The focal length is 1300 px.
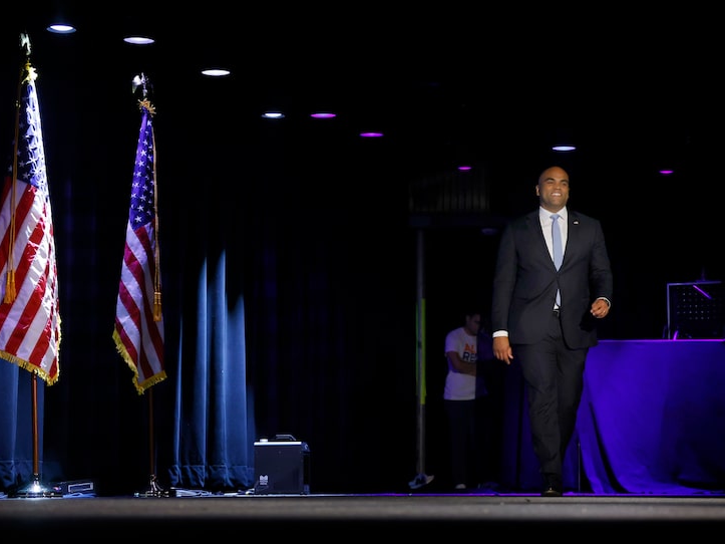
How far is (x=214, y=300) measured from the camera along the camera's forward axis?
31.3ft

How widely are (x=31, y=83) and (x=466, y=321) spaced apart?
4.69 metres

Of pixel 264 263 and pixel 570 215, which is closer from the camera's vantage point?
pixel 570 215

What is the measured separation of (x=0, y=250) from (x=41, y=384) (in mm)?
1161

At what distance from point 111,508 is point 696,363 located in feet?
15.2

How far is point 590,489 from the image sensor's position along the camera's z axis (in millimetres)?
8359

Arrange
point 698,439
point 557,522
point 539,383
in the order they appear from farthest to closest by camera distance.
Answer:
point 698,439 → point 539,383 → point 557,522

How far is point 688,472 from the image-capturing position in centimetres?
807

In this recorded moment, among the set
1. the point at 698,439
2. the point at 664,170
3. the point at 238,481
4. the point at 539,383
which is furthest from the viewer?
the point at 664,170

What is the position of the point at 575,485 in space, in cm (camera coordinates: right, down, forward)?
(137, 138, 841)

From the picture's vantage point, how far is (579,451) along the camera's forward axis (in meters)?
8.39

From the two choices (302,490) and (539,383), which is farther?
(302,490)

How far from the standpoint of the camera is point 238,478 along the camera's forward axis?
9.57m

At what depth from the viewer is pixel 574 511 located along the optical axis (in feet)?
14.4

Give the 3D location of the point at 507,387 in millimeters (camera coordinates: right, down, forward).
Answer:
(1011, 805, 9046)

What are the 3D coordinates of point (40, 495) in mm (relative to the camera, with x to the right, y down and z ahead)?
(-1729, 1199, 6993)

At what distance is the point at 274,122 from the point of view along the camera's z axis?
32.8 feet

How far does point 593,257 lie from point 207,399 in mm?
3817

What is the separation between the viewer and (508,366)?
343 inches

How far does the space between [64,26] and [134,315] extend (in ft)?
6.34

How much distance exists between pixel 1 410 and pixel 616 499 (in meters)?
3.63

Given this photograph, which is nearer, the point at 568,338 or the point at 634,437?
the point at 568,338

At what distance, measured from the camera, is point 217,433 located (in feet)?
30.9
